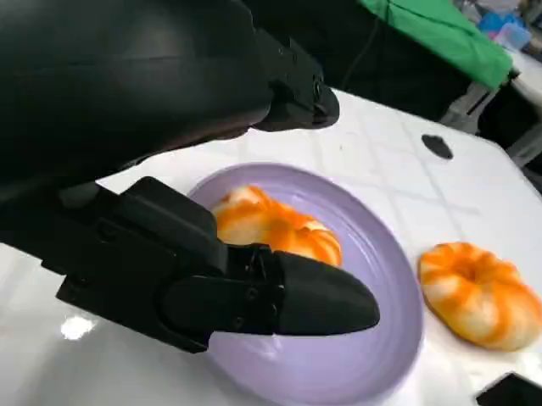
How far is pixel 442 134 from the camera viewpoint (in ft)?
1.983

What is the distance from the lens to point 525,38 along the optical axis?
2.982 feet

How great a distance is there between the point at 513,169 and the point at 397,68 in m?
0.312

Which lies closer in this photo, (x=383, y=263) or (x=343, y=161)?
(x=383, y=263)

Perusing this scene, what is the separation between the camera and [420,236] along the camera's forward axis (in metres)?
0.376

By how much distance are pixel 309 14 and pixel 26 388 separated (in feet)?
2.206

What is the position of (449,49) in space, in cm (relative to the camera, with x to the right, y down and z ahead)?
(37.7, -32.7, 69.7)

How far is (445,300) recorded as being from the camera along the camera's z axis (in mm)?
289

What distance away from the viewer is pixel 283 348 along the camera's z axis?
0.747 feet

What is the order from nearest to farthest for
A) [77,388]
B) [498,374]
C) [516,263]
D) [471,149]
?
1. [77,388]
2. [498,374]
3. [516,263]
4. [471,149]

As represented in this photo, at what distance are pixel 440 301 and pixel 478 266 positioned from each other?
6.7 cm

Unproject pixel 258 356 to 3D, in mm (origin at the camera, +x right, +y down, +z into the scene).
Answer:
(-8, 101, 217)

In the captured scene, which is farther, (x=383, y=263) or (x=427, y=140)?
(x=427, y=140)

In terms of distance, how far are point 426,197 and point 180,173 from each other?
317 mm

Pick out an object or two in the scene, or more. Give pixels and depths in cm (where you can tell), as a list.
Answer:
- purple plate (381, 340): 25.5 cm
- bread (274, 229)

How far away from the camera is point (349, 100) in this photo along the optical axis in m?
0.558

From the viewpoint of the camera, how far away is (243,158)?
1.172 ft

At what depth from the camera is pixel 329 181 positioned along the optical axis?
0.332 m
